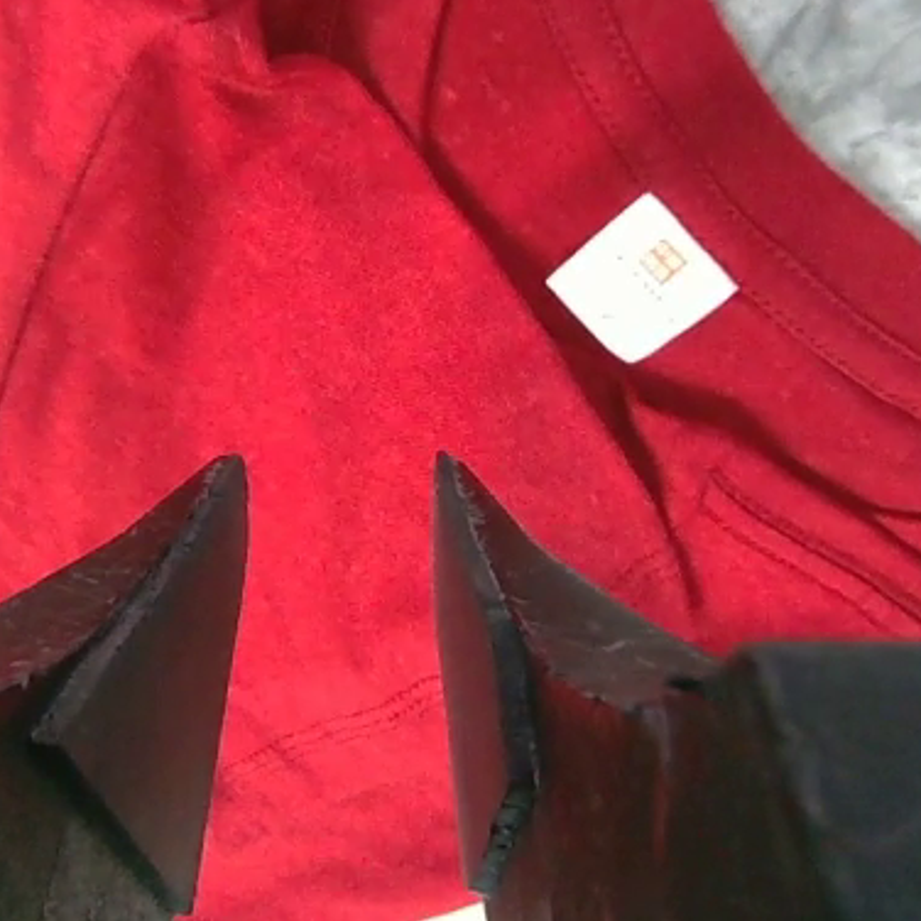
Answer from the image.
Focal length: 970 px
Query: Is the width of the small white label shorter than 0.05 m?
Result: yes
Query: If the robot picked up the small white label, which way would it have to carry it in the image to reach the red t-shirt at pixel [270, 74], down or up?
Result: up
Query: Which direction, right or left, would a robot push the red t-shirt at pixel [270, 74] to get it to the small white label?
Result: right
